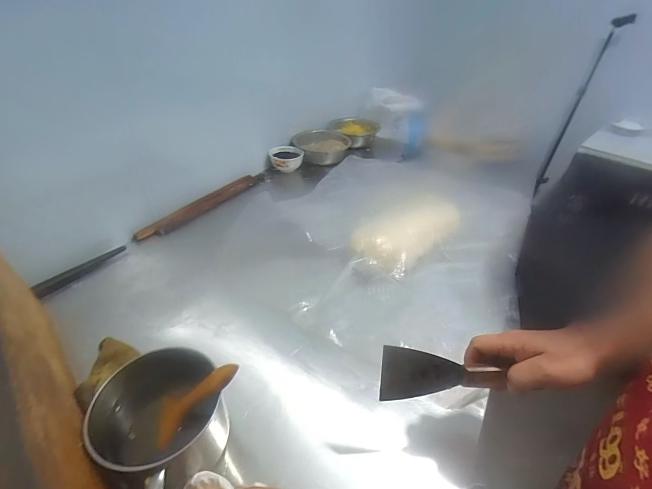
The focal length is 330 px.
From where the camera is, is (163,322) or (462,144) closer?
(163,322)

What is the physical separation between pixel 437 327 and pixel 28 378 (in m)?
0.555

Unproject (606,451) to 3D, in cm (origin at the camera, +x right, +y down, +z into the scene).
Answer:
(29.7, 21.8, 34.8)

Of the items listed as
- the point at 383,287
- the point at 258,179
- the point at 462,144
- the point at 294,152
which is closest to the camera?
the point at 383,287

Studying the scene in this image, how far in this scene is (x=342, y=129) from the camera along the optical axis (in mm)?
1320

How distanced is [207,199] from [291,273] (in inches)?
14.52

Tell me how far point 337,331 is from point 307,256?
0.211 meters

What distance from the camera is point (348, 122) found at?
53.42 inches

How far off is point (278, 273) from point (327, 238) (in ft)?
0.486

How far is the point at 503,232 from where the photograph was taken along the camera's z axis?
0.832m

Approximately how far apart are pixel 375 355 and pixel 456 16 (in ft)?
3.127

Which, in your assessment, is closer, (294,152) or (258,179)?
(258,179)

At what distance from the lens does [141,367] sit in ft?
1.343

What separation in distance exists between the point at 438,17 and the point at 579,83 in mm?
1185

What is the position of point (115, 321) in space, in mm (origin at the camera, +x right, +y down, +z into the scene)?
(-391, 144, 613)

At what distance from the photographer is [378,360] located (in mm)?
537

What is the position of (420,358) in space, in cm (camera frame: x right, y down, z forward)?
(10.8, 13.1, 37.8)

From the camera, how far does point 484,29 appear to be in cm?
107.9

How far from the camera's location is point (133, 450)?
39.1 centimetres

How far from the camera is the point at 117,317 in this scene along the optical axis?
2.036ft

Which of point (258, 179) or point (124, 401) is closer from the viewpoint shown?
point (124, 401)

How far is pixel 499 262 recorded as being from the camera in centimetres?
72.0

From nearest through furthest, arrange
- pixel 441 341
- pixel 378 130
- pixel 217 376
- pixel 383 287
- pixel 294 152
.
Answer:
pixel 217 376, pixel 441 341, pixel 383 287, pixel 294 152, pixel 378 130
